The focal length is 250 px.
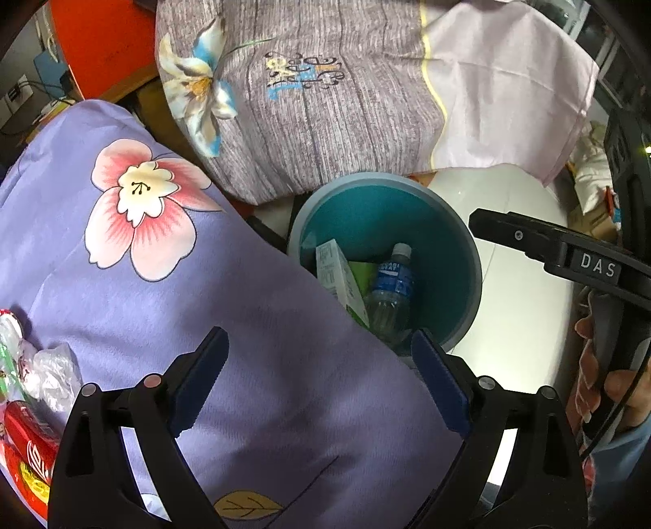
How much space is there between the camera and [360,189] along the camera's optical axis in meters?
0.31

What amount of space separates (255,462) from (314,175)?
30.4 centimetres

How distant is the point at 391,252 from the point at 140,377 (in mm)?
387

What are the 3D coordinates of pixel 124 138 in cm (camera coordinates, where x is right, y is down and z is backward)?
(-20.3, -13.2, -17.7)

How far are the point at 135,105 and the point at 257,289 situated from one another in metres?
0.44

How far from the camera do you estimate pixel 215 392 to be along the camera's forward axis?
132mm

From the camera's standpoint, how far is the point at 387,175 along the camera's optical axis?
299 millimetres

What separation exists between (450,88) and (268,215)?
1.938 feet

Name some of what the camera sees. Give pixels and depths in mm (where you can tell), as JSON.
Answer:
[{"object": "purple cloth", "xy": [265, 346], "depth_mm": 145}, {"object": "red can", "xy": [29, 446]}]

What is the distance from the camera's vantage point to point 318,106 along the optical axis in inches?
11.28

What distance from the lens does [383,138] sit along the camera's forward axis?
0.30 m

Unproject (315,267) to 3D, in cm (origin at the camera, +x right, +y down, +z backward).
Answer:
(-0.3, 0.5, -35.0)

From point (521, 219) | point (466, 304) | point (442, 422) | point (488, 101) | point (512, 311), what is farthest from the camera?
point (512, 311)

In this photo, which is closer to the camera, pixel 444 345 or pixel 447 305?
pixel 444 345

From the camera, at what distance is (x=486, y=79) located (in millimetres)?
298

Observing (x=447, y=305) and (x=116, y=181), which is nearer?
(x=116, y=181)

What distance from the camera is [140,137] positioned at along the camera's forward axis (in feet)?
0.64

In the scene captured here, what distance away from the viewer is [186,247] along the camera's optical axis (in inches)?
6.22
